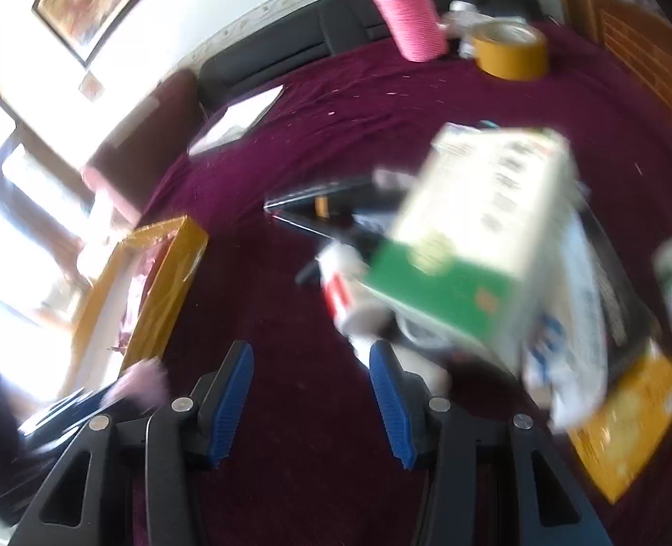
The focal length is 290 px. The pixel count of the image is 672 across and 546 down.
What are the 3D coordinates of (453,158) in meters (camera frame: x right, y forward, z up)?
(0.059, 0.130, 0.056)

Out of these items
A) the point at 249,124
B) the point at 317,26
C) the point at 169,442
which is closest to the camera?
the point at 169,442

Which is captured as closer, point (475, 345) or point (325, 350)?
point (475, 345)

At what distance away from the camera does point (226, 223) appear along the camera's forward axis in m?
0.332

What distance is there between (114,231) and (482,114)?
1.864 meters

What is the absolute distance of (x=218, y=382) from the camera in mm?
86

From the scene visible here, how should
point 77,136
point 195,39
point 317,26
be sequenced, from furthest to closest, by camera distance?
point 77,136 > point 195,39 > point 317,26

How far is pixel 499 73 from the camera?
26.8cm

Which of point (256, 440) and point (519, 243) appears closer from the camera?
point (519, 243)

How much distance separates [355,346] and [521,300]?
0.336 ft

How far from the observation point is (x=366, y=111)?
1.102 ft

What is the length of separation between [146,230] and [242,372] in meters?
0.350

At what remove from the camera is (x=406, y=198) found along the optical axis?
0.632 ft

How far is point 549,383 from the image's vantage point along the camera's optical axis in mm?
96

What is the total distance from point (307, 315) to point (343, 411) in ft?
0.253

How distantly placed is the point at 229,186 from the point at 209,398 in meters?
0.362

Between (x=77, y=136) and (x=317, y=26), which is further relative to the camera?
(x=77, y=136)

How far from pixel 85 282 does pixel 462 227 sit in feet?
11.182

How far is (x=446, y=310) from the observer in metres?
0.099

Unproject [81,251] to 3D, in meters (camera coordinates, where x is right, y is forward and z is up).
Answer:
(-2.624, 2.198, 0.232)

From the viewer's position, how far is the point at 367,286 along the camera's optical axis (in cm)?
12.8

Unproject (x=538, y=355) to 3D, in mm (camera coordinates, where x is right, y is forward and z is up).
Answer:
(91, 104, -36)

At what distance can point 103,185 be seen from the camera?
103.7cm
